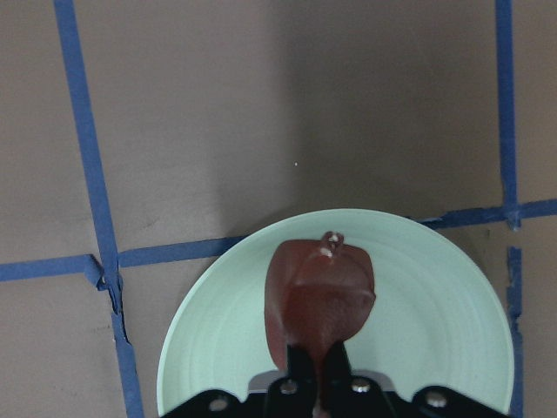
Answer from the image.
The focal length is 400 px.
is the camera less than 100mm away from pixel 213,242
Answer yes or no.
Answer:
no
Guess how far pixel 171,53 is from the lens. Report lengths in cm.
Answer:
21.9cm
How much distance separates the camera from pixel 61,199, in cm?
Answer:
22.6cm
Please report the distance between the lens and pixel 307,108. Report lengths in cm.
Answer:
22.9cm
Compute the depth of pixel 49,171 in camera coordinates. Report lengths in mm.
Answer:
223mm
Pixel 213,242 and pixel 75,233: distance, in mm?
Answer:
78mm
